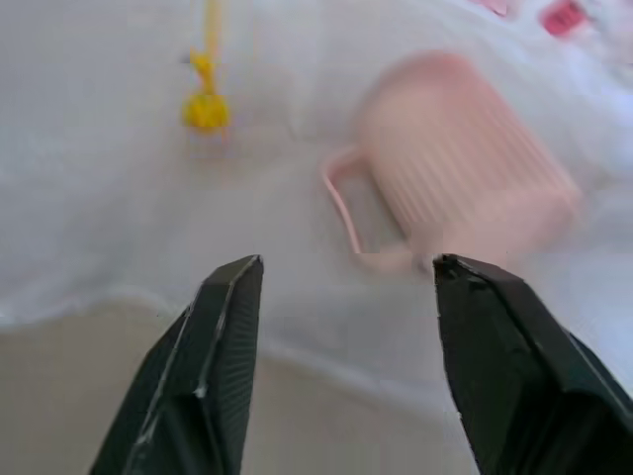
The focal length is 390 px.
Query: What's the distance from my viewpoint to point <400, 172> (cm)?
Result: 17.6 centimeters
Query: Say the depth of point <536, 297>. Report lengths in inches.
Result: 2.8 inches
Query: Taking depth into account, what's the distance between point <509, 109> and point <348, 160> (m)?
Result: 0.077 meters
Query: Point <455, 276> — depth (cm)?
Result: 8.8 centimeters
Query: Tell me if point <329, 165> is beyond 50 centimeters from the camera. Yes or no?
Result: no
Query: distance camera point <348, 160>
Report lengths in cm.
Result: 20.3 centimeters
